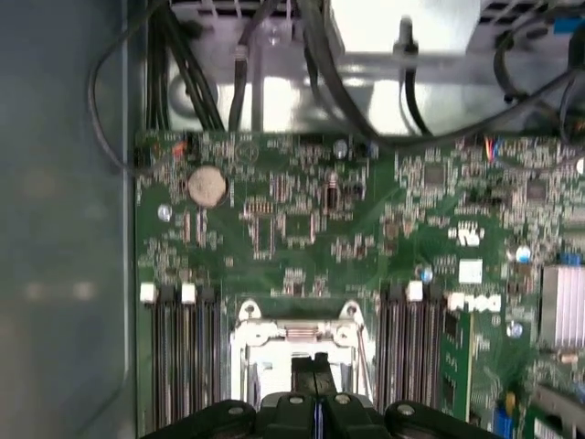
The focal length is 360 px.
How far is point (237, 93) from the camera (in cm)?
20.8
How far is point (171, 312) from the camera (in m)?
0.195
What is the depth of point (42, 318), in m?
0.124
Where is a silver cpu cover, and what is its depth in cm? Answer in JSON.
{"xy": [265, 343], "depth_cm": 19.4}
